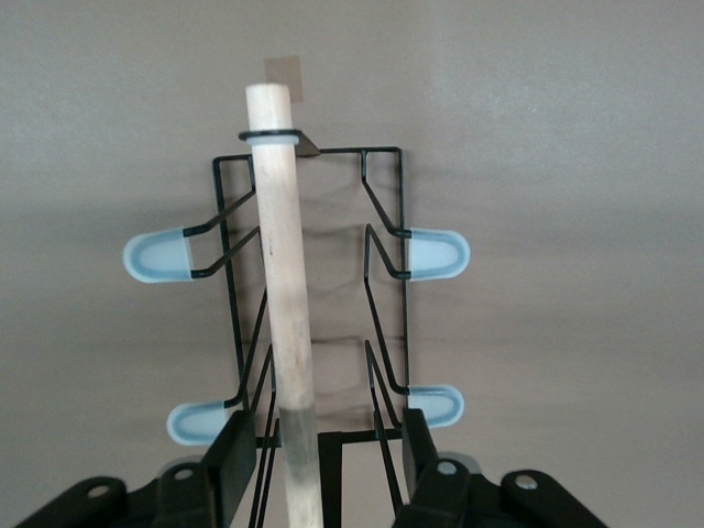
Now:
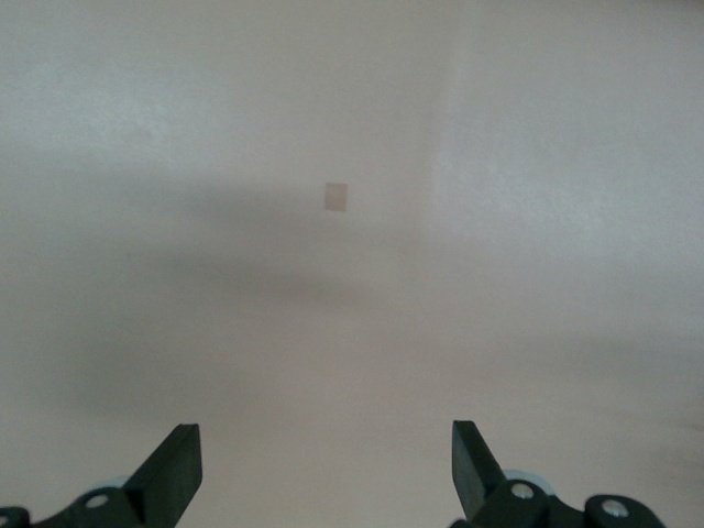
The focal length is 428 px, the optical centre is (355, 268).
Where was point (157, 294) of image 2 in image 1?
[33, 287]
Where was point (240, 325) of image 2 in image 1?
[174, 310]
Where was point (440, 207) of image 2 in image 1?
[449, 68]
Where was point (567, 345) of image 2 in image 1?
[658, 250]
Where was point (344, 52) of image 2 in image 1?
out of view
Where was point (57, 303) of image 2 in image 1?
out of view
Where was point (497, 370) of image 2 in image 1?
[565, 304]
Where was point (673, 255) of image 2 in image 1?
out of view
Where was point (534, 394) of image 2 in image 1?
[619, 329]
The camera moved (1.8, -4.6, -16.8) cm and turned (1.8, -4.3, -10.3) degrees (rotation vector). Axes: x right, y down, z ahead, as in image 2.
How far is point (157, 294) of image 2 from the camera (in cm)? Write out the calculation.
In image 1: (33, 287)
Lens distortion: small
Without the rotation = (33, 287) rotated by (-1.8, 4.3, 10.3) degrees = (81, 247)
Shift in x = 81 - 157 = -76 px
Pixels from centre = 81 - 355 = -274 px
Depth = (focal length * move right - pixels from centre * move ahead) / shift = (428 * 1.8 - (-274) * (-16.8)) / (-76) = (770.4 - 4603.2) / (-76) = -3832.8 / (-76) = 50.4 cm
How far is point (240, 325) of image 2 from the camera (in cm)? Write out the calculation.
In image 1: (174, 310)
Lens distortion: small
Without the rotation = (174, 310) rotated by (-1.8, 4.3, 10.3) degrees = (205, 293)
Shift in x = 205 - 240 = -35 px
Pixels from centre = 205 - 355 = -150 px
Depth = (focal length * move right - pixels from centre * move ahead) / shift = (428 * 1.8 - (-150) * (-16.8)) / (-35) = (770.4 - 2520) / (-35) = -1749.6 / (-35) = 50.0 cm
